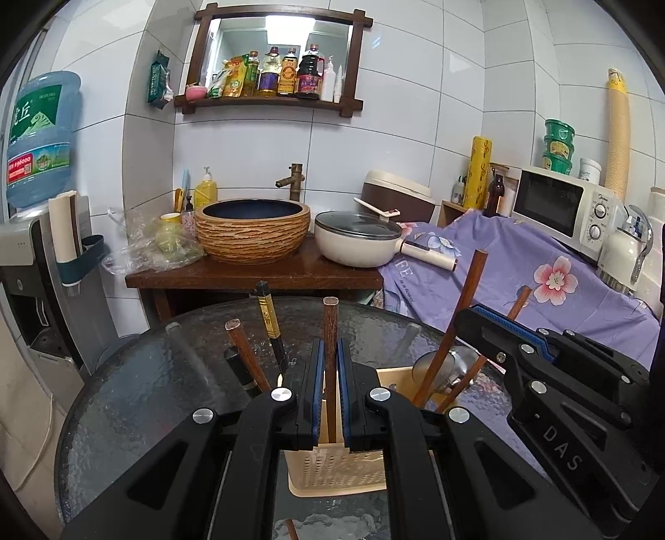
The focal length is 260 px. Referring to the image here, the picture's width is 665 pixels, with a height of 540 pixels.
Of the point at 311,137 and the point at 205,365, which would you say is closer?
the point at 205,365

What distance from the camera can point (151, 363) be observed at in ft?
1.12

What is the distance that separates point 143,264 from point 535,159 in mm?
1539

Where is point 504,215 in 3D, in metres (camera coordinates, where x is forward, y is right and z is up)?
(0.872, 0.726, 0.271)

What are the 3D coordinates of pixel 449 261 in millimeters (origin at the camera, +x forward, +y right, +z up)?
(695, 345, 55)

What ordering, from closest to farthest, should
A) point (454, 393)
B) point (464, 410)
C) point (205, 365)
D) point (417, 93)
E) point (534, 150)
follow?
point (464, 410)
point (454, 393)
point (205, 365)
point (534, 150)
point (417, 93)

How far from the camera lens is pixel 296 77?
0.73 metres

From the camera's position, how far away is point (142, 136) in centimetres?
55.8

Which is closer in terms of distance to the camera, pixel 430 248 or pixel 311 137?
pixel 430 248

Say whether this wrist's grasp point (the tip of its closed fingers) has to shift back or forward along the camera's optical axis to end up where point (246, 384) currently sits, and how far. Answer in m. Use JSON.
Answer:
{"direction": "back", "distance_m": 0.021}

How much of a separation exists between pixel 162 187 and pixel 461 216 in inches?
49.55

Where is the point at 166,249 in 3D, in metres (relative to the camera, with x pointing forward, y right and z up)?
(0.660, -0.509, 0.094)

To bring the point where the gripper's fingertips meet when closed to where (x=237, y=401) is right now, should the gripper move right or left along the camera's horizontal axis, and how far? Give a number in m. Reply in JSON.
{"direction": "left", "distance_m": 0.138}

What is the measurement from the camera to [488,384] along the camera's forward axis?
1.263 ft

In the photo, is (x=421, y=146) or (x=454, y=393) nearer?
(x=454, y=393)

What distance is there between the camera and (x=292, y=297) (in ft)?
1.98

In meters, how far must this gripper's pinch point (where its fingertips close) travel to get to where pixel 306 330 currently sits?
0.38

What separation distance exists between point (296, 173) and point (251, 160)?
21.2cm

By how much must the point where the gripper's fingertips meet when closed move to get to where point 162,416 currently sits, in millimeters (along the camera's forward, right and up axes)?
(132, -240, -159)

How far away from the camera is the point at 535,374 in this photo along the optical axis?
0.07 meters

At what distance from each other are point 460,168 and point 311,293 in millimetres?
1023

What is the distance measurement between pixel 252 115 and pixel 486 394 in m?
1.17

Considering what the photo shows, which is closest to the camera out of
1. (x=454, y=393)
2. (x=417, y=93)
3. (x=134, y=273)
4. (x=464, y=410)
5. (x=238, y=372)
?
(x=464, y=410)

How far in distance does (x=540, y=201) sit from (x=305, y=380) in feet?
3.47

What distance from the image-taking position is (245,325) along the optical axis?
1.590 feet

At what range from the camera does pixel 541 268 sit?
2.059 ft

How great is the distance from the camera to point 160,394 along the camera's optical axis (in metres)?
0.29
